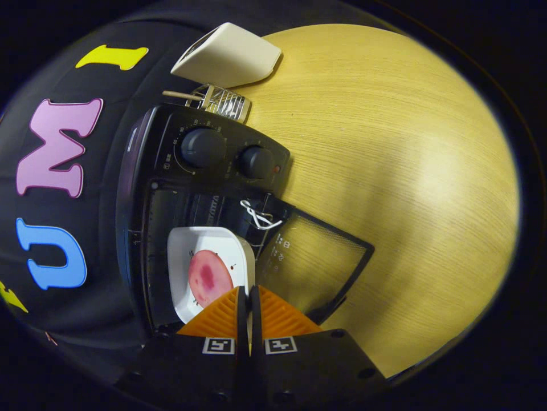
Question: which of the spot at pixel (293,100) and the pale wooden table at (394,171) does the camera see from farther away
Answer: spot at pixel (293,100)

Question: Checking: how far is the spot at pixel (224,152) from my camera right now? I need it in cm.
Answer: 15.1

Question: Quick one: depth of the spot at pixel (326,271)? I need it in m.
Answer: 0.225

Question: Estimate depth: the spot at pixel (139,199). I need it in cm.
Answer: 12.1

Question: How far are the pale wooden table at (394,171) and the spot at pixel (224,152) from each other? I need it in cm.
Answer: 18.3

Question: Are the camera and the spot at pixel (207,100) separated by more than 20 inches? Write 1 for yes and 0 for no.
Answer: 0

